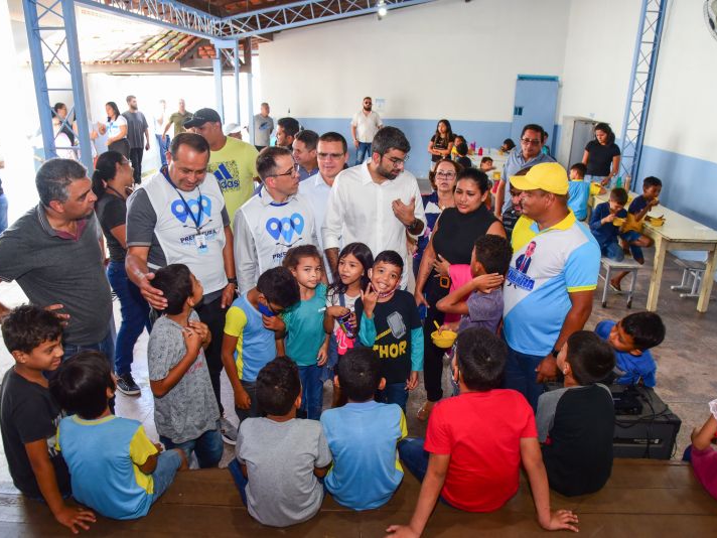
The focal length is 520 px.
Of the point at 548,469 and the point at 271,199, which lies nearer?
the point at 548,469

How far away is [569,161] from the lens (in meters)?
10.9

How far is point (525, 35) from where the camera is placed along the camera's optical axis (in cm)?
1201

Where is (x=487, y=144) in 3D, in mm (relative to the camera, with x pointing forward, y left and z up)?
(12784, -3171, 3052)

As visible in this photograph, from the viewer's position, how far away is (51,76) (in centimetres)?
1340

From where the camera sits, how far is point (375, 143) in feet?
10.2

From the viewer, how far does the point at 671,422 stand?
2.53 meters

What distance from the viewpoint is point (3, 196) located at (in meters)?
5.86

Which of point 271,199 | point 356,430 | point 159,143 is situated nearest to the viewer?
point 356,430

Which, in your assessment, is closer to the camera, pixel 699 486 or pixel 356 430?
pixel 356 430

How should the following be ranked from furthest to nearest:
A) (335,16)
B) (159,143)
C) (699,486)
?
1. (159,143)
2. (335,16)
3. (699,486)

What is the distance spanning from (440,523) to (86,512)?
1.37 m

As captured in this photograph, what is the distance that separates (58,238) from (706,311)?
5.62 metres

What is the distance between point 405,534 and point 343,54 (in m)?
13.2

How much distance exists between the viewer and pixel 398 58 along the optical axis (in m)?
12.9

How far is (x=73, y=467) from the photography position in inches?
73.2

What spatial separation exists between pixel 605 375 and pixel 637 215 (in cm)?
381

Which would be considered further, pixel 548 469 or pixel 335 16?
pixel 335 16

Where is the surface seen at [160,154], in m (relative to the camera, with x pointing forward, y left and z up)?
(13.87, 5.29, 3.06)

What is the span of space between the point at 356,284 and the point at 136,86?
18.6 metres

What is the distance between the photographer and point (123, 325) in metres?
3.45

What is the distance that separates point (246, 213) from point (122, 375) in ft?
5.14

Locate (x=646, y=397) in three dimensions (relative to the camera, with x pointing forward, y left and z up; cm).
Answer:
(263, -145, -65)
